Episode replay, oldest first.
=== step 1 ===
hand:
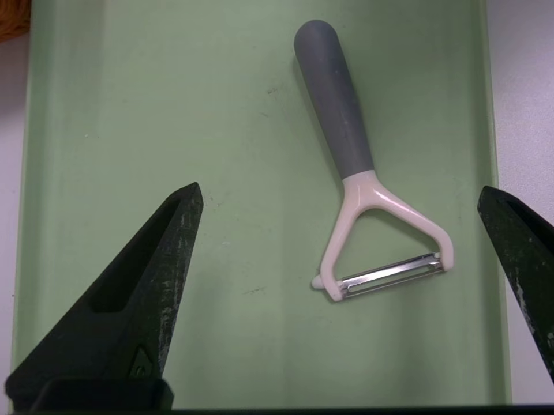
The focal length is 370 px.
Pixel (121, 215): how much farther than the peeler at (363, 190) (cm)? 5.1 cm
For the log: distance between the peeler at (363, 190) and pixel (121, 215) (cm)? 14.4 cm
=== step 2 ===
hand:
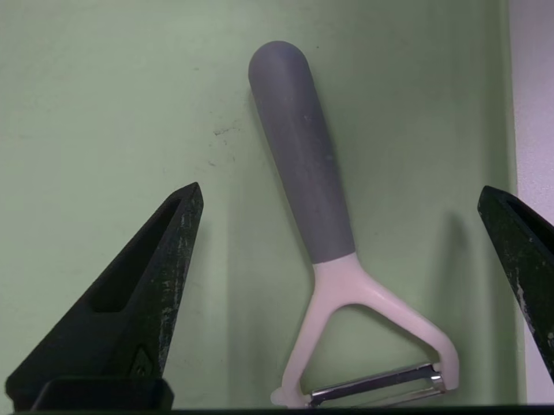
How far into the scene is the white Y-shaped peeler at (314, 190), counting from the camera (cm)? 13.1 cm
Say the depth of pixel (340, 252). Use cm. 13.1 cm
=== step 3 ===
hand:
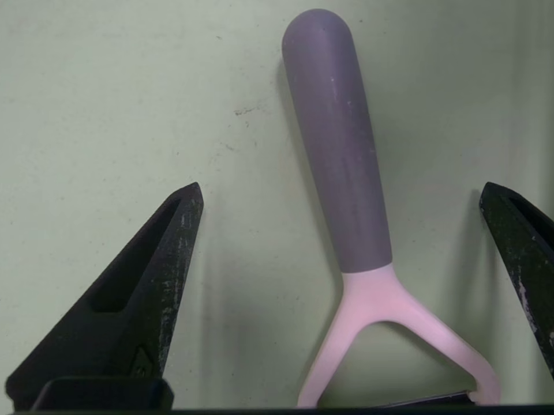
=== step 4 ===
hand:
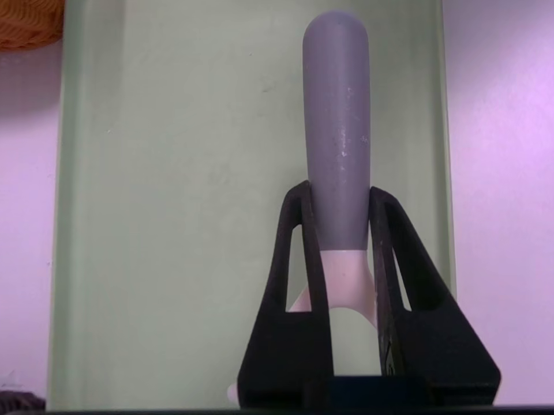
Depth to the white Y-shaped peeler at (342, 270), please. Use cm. 11.6 cm
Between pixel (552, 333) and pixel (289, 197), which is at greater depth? pixel (552, 333)
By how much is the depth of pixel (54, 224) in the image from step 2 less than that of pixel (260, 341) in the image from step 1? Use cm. 2.6 cm
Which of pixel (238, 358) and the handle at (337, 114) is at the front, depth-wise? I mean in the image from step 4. the handle at (337, 114)
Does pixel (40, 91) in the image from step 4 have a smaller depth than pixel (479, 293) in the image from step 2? no
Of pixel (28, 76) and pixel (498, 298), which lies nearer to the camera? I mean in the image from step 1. pixel (498, 298)
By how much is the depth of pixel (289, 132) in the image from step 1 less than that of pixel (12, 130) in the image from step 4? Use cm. 10.8 cm
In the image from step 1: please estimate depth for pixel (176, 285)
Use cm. 10.0 cm
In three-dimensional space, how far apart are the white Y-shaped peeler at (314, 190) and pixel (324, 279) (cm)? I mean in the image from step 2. 3.3 cm
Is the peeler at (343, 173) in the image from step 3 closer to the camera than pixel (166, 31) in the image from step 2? yes
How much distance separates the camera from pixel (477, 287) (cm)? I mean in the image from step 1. 17.2 cm
